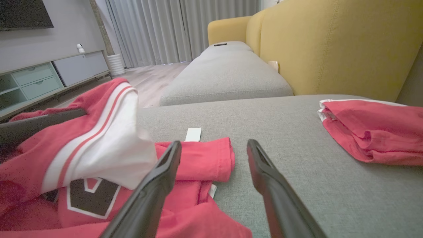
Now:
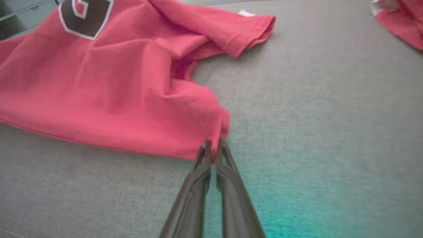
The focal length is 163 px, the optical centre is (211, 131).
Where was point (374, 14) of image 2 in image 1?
[321, 119]
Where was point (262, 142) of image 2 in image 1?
out of view
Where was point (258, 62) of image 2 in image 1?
[235, 179]
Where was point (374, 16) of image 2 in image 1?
[321, 121]
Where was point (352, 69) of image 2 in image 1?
[307, 184]
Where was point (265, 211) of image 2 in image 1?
out of view
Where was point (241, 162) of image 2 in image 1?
out of view
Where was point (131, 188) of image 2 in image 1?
out of view
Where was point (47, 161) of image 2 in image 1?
out of view
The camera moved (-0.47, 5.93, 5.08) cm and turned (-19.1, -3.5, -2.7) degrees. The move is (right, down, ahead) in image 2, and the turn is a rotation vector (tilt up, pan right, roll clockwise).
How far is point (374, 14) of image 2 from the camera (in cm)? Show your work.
Match in image 1: (321, 119)
Lens distortion: too large to triangulate
Estimated depth ≈ 21.0 cm
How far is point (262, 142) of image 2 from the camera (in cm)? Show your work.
Match in image 1: out of view, so can't triangulate
Estimated depth ≈ 11.5 cm
